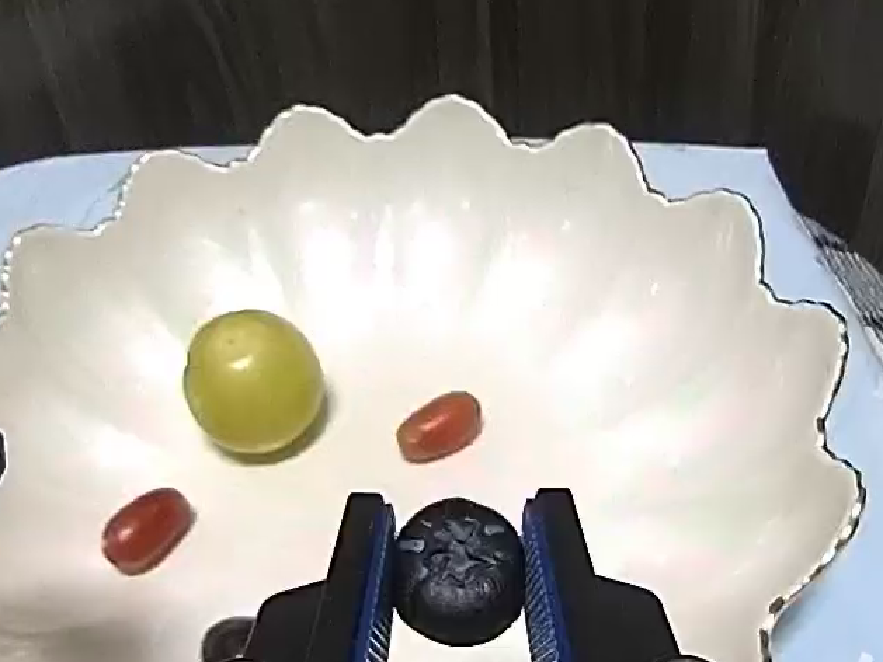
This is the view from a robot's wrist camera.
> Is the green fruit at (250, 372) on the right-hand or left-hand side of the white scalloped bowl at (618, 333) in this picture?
left
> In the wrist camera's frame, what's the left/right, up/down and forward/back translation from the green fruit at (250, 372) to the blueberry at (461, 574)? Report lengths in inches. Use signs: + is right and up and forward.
[2.6, -0.4, -6.5]
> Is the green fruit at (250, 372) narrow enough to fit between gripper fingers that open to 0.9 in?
no
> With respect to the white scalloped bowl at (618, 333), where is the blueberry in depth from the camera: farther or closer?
closer
